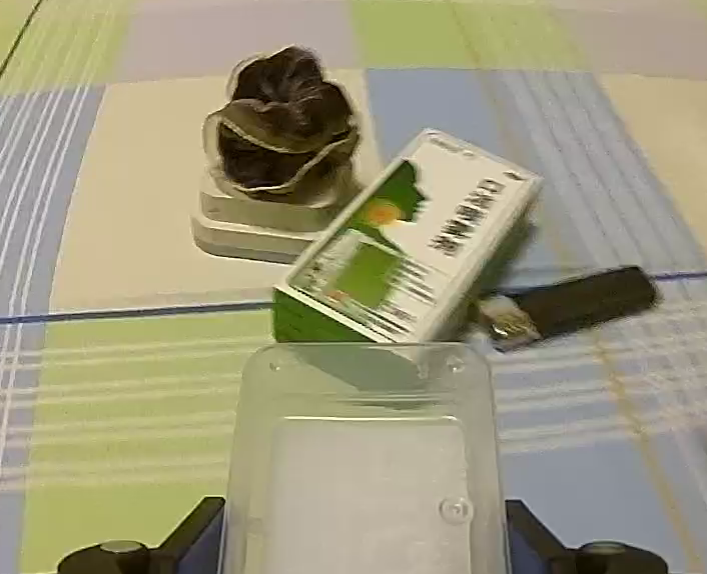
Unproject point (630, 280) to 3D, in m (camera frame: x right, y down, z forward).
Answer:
(0.116, -0.004, 0.301)

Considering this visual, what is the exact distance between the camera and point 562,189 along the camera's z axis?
0.35 metres

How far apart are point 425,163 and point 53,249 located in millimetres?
160

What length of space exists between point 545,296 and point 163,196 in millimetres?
171

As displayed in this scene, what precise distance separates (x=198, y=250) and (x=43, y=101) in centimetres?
15.5

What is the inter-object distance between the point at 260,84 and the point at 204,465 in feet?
0.49

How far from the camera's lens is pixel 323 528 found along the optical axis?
0.13 metres

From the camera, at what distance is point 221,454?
0.785 feet

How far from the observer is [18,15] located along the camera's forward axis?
450mm

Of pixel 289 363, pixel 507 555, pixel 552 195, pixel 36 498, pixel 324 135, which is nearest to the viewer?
pixel 507 555

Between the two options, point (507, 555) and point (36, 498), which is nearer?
point (507, 555)

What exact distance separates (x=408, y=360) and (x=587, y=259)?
187mm

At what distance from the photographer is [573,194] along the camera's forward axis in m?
0.35

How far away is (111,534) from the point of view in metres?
0.21

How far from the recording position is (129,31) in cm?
43.4

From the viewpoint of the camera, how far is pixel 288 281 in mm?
255

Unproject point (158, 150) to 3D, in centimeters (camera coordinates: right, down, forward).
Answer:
(-9.4, -6.7, 35.1)

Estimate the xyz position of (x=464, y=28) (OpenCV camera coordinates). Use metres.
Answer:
(0.070, -0.167, 0.459)

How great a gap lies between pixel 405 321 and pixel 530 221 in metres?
0.11

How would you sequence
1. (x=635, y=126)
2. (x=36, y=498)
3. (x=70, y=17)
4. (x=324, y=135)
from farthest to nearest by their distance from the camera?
(x=70, y=17) > (x=635, y=126) > (x=324, y=135) > (x=36, y=498)

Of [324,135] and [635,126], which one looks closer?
[324,135]

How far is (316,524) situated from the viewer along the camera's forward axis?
12.7 cm

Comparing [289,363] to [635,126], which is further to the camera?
[635,126]
